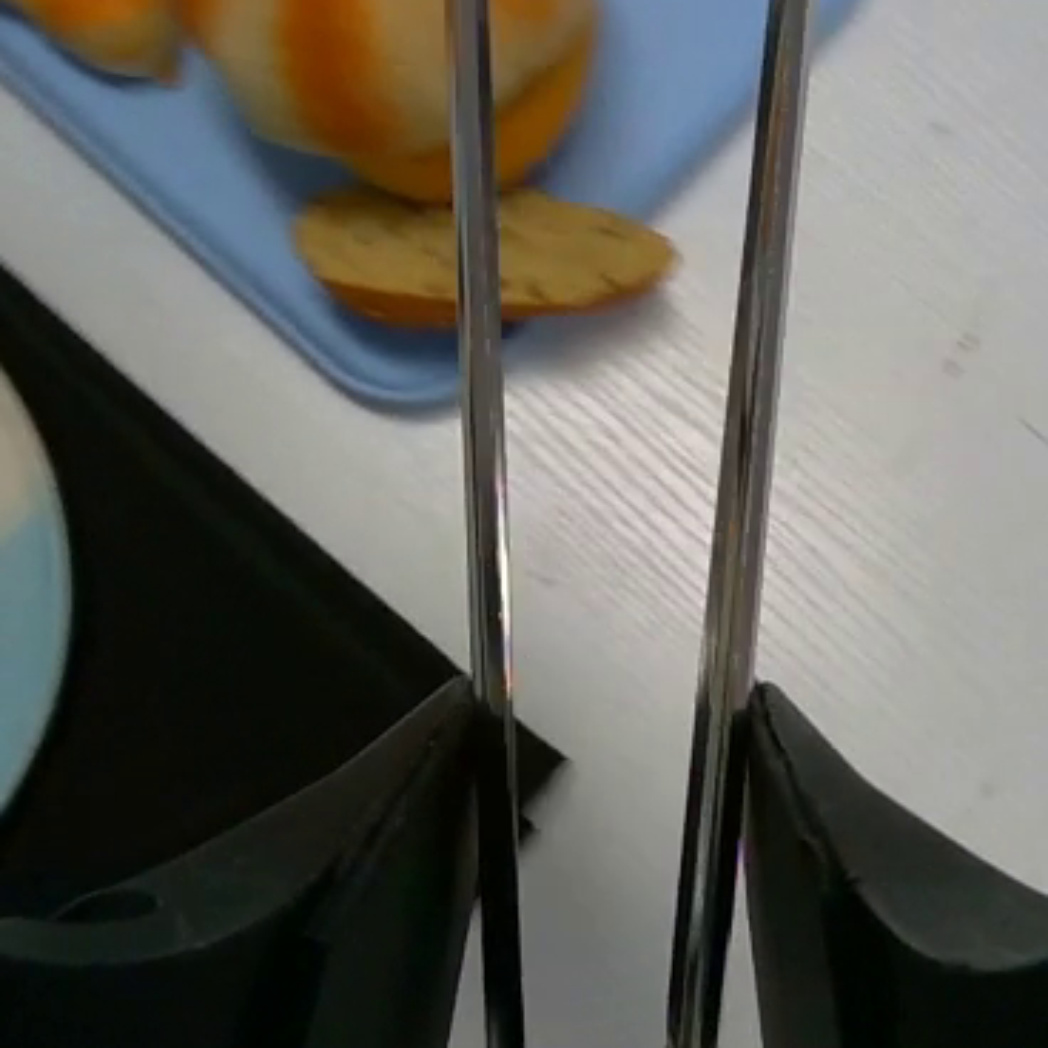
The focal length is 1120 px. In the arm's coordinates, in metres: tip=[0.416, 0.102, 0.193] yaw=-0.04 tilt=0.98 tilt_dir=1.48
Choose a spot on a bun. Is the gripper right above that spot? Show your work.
Bun: pixel (420, 27)
Going straight down, the gripper lands at: (596, 694)
Offset right in the image ≈ -0.042 m
Offset up in the image ≈ 0.146 m
Image right, in the arm's axes = (cos(yaw), sin(yaw)) = (cos(-0.04), sin(-0.04)) = (0.999, -0.040)
Image up, in the arm's axes = (-sin(yaw), cos(yaw)) = (0.040, 0.999)
Move = offset right × image right + offset up × image up = -0.042 × (0.999, -0.040) + 0.146 × (0.040, 0.999) = (-0.036, 0.148) m
Goal = tip + move = (0.416, 0.102) + (-0.036, 0.148) = (0.380, 0.250) m
Distance to move = √((-0.036)² + 0.148²) = 0.152 m
Lined up (within 0.02 m)? 0.152 ≥ 0.02, so no
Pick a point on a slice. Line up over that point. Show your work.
Slice: pixel (570, 257)
Going straight down, the gripper lands at: (596, 694)
Offset right in the image ≈ -0.009 m
Offset up in the image ≈ 0.116 m
Image right, in the arm's axes = (cos(yaw), sin(yaw)) = (cos(-0.04), sin(-0.04)) = (0.999, -0.040)
Image up, in the arm's axes = (-sin(yaw), cos(yaw)) = (0.040, 0.999)
Move = offset right × image right + offset up × image up = -0.009 × (0.999, -0.040) + 0.116 × (0.040, 0.999) = (-0.004, 0.116) m
Goal = tip + move = (0.416, 0.102) + (-0.004, 0.116) = (0.412, 0.218) m
Distance to move = √((-0.004)² + 0.116²) = 0.116 m
Lined up before moving (within 0.02 m)? 0.116 ≥ 0.02, so no
